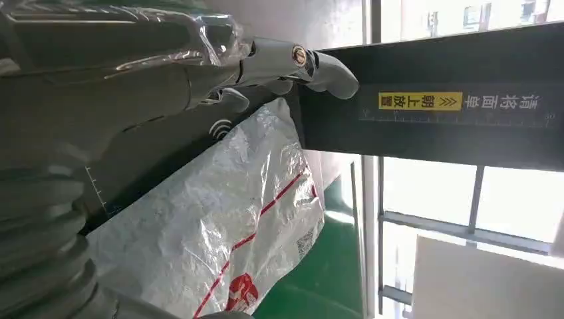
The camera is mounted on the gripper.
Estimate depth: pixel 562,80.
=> approx. 0.253 meters
